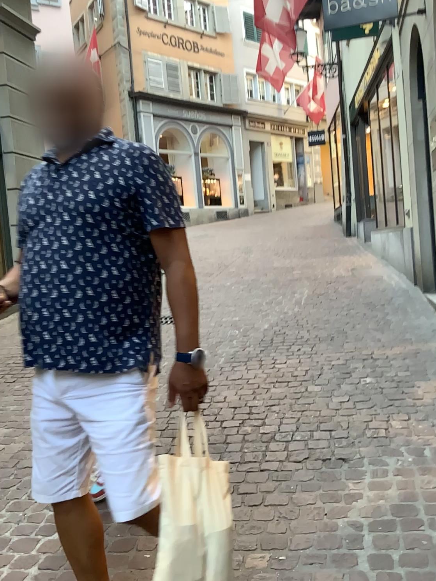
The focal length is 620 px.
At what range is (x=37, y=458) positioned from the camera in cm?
178

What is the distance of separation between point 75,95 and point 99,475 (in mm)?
1079

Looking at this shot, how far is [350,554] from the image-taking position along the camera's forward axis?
2.15 meters

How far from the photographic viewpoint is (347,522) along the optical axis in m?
2.34

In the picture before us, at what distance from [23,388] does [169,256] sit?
3137 millimetres

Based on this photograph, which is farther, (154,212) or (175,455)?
(154,212)

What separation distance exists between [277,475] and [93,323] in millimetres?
1483

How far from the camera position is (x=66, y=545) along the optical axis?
1.84 m

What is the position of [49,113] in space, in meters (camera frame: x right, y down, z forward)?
(-0.48, -0.50, 1.75)

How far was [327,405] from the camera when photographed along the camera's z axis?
3.56 m

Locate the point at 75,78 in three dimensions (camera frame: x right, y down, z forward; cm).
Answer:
(-39, -58, 169)

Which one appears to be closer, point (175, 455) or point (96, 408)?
point (175, 455)

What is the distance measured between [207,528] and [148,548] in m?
0.88

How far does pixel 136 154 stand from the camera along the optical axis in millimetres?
1670

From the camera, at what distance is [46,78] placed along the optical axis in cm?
175

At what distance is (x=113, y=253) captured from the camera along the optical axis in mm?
1638

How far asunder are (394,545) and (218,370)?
95.2 inches

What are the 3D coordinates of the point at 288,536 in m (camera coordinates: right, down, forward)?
(0.26, 0.89, 2.29)

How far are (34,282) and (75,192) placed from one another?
27cm

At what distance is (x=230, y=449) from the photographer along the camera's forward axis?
3.13 m
